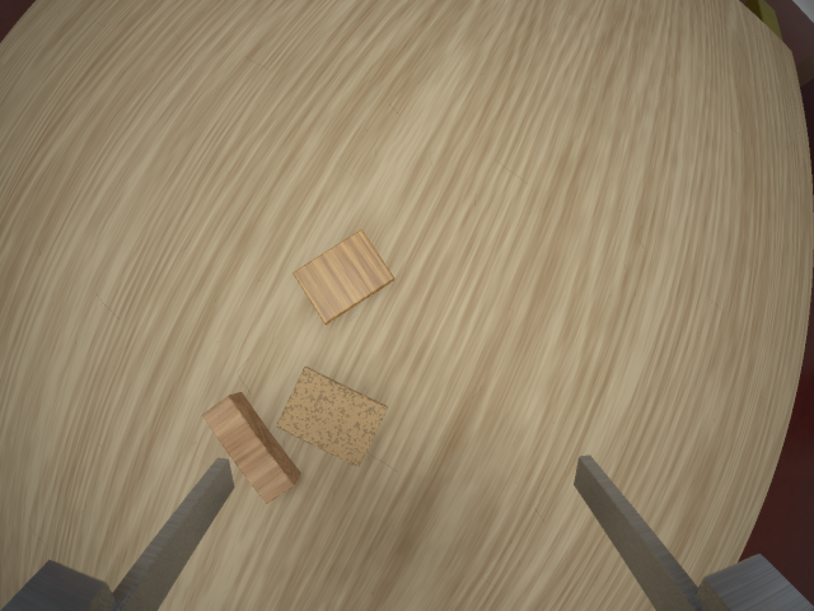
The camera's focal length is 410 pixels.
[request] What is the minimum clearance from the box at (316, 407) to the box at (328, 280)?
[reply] 3.1cm
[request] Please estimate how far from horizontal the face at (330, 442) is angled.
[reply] 0°
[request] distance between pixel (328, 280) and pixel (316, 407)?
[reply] 8.5cm
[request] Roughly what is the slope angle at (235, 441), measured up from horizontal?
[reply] 0°
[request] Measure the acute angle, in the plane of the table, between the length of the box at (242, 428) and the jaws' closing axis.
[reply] 54°
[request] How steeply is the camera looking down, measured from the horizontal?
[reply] 81°
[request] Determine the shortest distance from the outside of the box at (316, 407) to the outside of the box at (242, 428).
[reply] 0.8cm
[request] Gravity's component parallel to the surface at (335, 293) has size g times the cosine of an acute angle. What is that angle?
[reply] 90°
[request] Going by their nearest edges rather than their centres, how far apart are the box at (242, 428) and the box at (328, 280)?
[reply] 7.5cm
